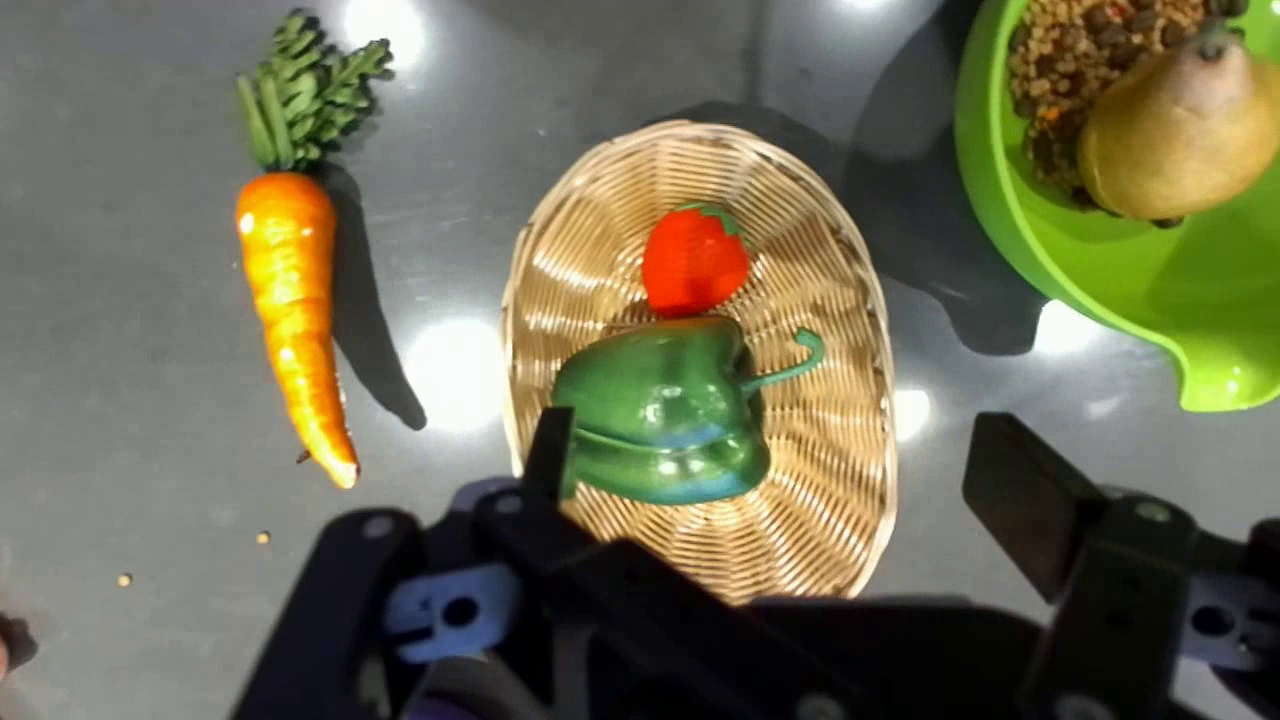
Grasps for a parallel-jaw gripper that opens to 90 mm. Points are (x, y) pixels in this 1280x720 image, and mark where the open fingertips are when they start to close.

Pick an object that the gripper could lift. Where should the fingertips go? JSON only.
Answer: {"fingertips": [[251, 343], [386, 308]]}

